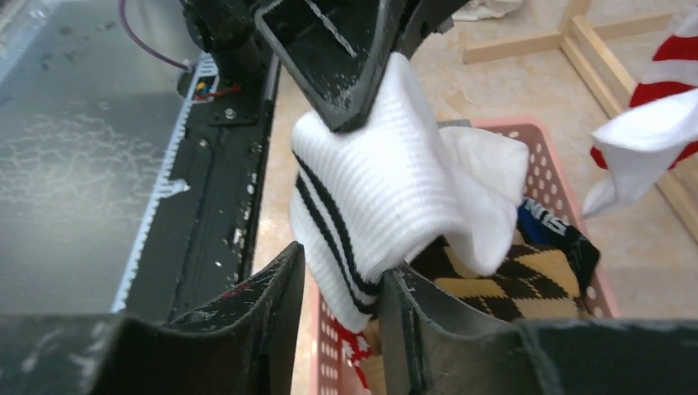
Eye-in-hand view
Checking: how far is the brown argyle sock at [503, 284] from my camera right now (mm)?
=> Around 232 millimeters.
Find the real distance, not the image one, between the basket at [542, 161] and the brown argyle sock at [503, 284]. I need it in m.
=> Around 0.145 meters, point to point.
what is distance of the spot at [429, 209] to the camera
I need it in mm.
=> Its depth is about 99 millimeters.
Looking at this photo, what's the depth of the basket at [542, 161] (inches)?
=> 12.6 inches.
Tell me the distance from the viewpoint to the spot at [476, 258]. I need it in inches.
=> It's roughly 5.0 inches from the lens.
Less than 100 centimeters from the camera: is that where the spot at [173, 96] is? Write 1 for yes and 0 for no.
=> 1
